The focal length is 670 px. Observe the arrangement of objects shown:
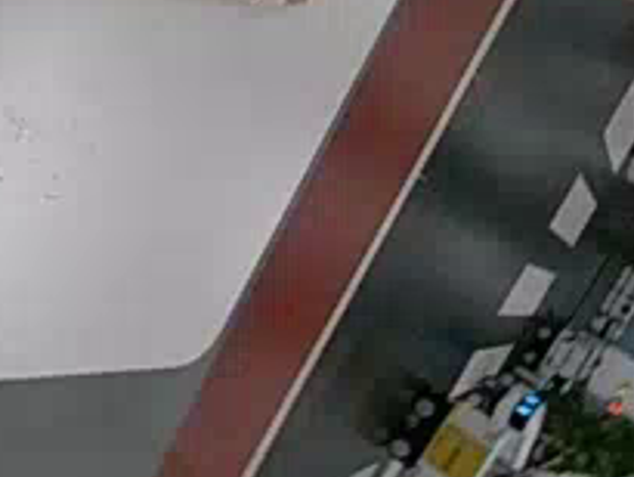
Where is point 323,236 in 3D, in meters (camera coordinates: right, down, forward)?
(0.015, -0.008, 2.691)

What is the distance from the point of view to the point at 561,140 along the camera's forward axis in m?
5.19

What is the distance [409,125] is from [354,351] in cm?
138.6

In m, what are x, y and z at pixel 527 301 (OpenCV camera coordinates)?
(2.149, 0.648, 7.400)

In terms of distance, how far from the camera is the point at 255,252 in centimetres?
61.5

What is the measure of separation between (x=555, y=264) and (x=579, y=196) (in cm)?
101.1

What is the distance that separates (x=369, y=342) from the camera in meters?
3.86

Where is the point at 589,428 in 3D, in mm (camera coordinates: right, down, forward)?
(3199, 2260, 8654)

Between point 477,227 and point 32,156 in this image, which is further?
point 477,227

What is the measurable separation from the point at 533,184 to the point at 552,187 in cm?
67.4

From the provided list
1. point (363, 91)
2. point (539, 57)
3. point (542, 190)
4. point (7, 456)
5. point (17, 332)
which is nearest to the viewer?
point (17, 332)

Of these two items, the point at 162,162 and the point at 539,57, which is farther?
the point at 539,57

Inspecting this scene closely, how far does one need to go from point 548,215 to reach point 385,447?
7.974 feet

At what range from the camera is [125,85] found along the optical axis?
396mm

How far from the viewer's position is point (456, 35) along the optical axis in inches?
109.75

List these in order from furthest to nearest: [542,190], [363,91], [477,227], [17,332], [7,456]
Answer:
[542,190] → [477,227] → [363,91] → [7,456] → [17,332]

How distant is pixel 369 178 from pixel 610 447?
7.14m

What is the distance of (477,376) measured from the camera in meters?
7.19

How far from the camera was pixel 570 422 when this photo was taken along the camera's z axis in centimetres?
860.7

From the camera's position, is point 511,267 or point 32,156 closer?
point 32,156

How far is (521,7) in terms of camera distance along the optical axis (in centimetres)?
324.9

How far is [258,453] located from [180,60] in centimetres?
307.7

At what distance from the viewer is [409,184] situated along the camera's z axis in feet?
10.42
